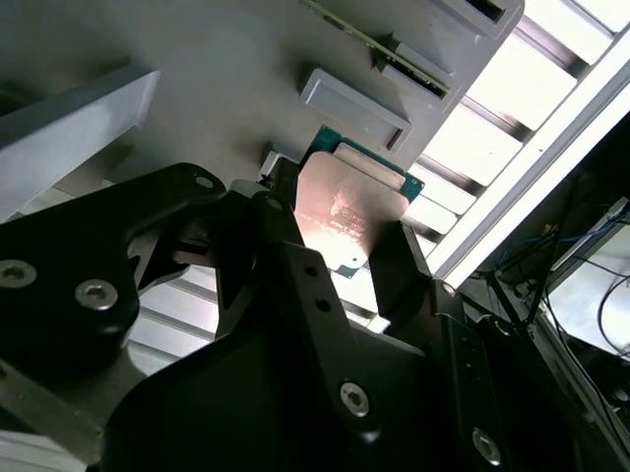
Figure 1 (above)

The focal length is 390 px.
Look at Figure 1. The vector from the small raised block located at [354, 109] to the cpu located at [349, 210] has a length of three inches.
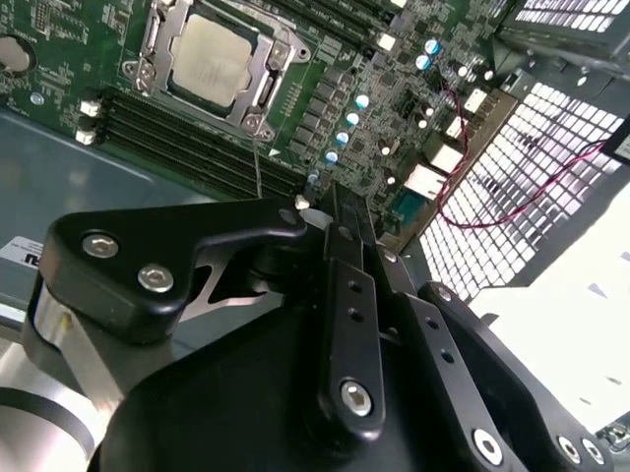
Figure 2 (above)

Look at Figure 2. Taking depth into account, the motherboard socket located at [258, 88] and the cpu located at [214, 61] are one inch apart.
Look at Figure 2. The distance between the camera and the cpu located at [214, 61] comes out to nine inches.
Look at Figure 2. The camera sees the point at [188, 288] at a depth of three inches.
